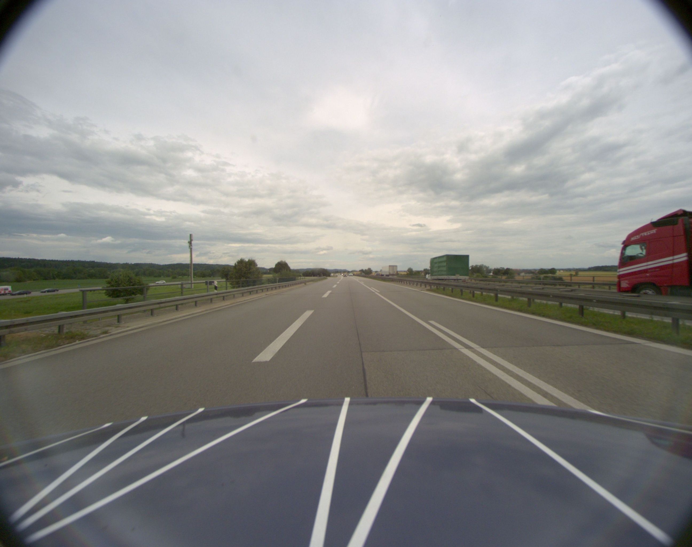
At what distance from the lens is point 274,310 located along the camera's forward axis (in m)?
11.4

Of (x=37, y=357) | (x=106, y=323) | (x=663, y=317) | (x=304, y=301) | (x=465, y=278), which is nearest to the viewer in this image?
(x=663, y=317)

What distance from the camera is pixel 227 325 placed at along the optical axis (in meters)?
8.46

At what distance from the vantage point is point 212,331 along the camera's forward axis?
763cm

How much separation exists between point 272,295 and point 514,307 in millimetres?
16239

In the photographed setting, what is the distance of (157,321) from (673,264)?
2047 cm

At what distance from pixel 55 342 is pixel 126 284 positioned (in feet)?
236

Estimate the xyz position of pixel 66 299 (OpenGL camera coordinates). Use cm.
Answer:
(-8181, -666, -7081)

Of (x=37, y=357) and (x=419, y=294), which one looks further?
(x=419, y=294)

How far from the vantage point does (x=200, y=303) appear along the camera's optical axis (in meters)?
13.7

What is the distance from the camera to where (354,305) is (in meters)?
12.1

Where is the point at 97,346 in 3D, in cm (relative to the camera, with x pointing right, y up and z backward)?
(-631, -178, -615)

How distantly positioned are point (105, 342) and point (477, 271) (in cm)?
2330

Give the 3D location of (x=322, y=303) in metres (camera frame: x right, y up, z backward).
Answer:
(-1.38, -1.53, -13.58)

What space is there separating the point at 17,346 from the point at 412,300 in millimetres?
13692

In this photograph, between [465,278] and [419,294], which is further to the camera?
[465,278]

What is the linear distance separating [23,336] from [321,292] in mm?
17100

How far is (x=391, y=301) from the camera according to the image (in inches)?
529

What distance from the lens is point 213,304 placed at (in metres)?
13.4

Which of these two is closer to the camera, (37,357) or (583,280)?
(37,357)

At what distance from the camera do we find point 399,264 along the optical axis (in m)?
74.9

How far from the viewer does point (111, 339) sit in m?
6.76

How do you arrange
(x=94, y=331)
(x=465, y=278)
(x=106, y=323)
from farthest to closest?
(x=465, y=278) → (x=106, y=323) → (x=94, y=331)
